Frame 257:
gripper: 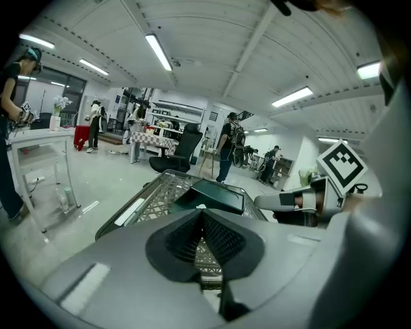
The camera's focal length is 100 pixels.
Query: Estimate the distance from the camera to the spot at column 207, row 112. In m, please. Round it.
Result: From where the picture was taken, the spot at column 207, row 112 is about 3.4 m away.
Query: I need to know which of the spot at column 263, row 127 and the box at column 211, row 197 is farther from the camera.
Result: Checking the spot at column 263, row 127 against the box at column 211, row 197, the farther from the camera turns out to be the spot at column 263, row 127.
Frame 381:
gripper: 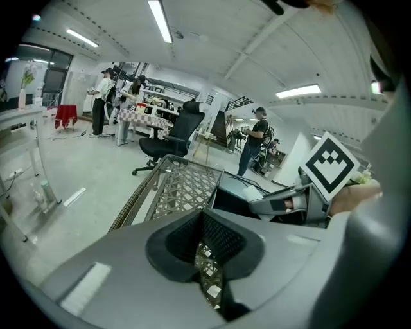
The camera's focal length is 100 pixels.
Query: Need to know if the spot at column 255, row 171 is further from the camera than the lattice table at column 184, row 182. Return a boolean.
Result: True
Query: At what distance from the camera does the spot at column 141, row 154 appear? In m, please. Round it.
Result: The camera is separated from the spot at column 141, row 154 by 1.7 m.
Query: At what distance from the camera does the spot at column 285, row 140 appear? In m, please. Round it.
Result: Seen from the camera, the spot at column 285, row 140 lies at a depth of 3.4 m.
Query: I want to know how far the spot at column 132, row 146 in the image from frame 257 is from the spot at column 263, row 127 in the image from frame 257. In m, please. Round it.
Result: In the real scene, the spot at column 132, row 146 in the image from frame 257 and the spot at column 263, row 127 in the image from frame 257 are separated by 5.9 m, point to point.
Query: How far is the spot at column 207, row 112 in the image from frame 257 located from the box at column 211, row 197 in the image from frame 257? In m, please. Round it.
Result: In the real scene, the spot at column 207, row 112 in the image from frame 257 and the box at column 211, row 197 in the image from frame 257 are separated by 3.7 m, point to point.
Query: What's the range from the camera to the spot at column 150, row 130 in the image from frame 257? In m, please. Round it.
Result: Measured from the camera, the spot at column 150, row 130 in the image from frame 257 is 2.0 m away.
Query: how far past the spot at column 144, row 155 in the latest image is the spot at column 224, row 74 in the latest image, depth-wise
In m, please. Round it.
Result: Behind the spot at column 144, row 155 in the latest image, at a greater camera distance, sits the spot at column 224, row 74 in the latest image, by 0.8 m.
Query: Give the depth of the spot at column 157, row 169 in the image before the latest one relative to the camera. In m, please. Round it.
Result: The spot at column 157, row 169 in the image before the latest one has a depth from the camera of 1.2 m.
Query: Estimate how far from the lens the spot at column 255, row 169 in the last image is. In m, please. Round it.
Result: Seen from the camera, the spot at column 255, row 169 in the last image lies at a depth of 4.0 m.
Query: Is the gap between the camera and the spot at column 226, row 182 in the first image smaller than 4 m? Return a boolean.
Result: True
